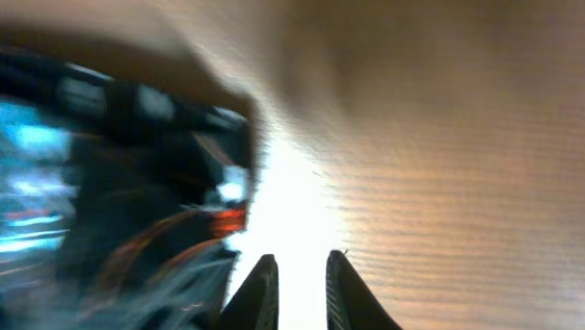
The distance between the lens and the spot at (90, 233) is 14.0 cm.
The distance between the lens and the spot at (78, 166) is 13.5 cm.
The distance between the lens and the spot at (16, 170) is 13.2 cm.
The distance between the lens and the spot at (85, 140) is 13.4 cm.
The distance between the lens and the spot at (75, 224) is 13.9 cm.
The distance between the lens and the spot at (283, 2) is 12.6 cm.
